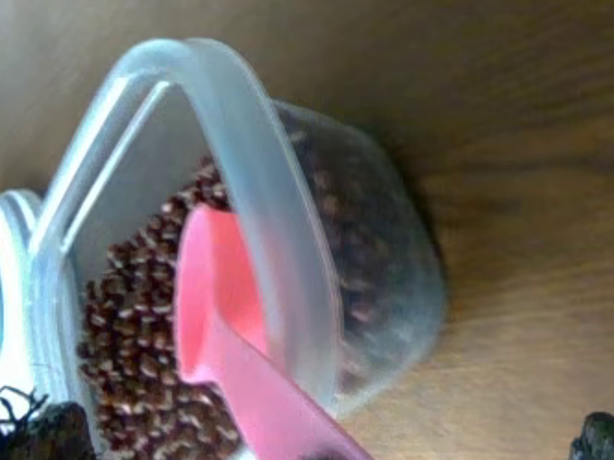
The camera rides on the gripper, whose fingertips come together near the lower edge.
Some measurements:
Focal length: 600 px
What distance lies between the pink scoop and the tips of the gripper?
0.009 m
